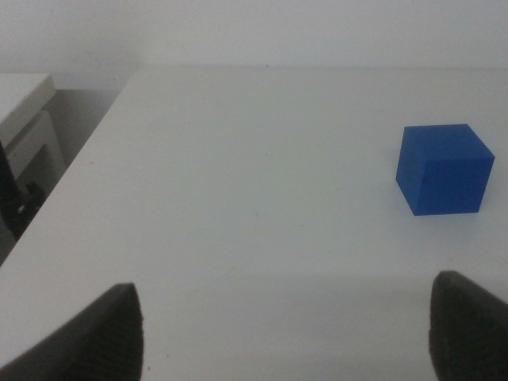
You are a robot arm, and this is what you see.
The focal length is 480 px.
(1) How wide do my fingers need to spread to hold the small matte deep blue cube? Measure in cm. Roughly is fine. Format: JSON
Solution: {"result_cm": 7}
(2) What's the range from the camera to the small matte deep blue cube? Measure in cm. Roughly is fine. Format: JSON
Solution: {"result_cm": 34}
